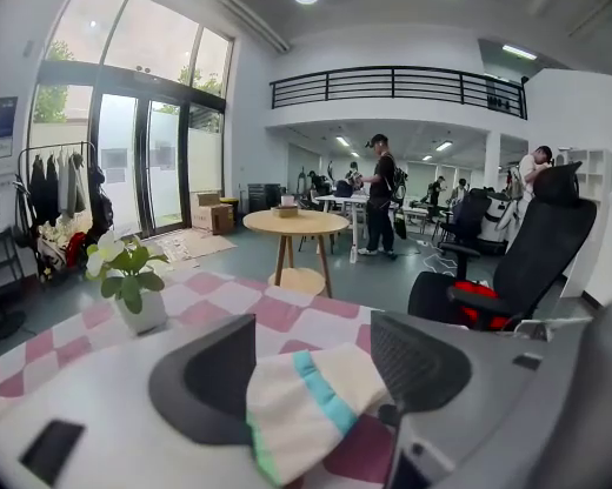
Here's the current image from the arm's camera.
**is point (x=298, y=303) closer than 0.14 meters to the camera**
Nope.

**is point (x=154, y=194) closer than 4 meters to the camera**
Yep.

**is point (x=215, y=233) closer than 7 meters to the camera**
Yep.

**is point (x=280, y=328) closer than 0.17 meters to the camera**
Nope.

